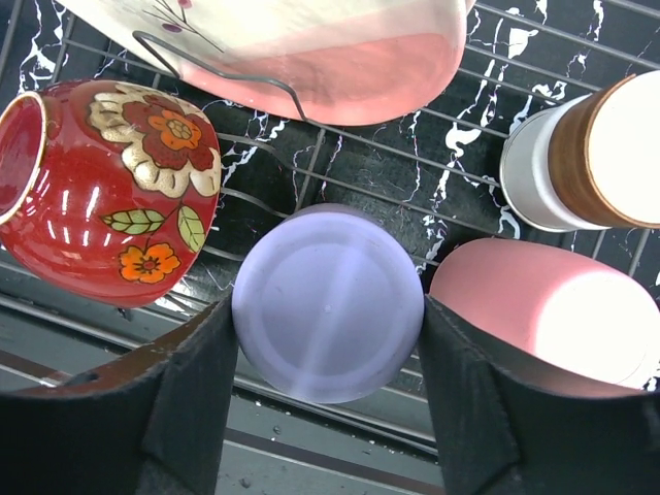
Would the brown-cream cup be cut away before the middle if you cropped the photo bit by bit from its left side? No.
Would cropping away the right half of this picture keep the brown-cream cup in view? No.
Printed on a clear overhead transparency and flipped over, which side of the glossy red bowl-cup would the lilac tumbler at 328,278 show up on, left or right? Left.
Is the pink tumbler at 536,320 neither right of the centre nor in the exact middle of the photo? No.
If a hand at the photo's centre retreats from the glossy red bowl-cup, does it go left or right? Right.
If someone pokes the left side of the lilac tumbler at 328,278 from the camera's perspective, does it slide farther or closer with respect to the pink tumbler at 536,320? Closer.
